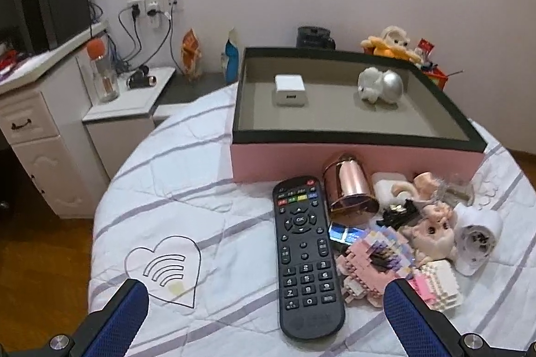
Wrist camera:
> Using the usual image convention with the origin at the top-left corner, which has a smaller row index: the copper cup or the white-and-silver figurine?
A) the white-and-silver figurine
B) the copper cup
A
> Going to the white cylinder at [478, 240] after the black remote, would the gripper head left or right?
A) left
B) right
B
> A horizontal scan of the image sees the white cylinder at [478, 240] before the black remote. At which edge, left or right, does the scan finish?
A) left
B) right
A
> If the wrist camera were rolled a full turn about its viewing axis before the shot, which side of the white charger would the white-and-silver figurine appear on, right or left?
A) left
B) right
B
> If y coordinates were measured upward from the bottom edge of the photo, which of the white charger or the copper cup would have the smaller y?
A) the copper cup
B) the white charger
A
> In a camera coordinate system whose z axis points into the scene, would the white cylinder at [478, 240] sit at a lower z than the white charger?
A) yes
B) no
A
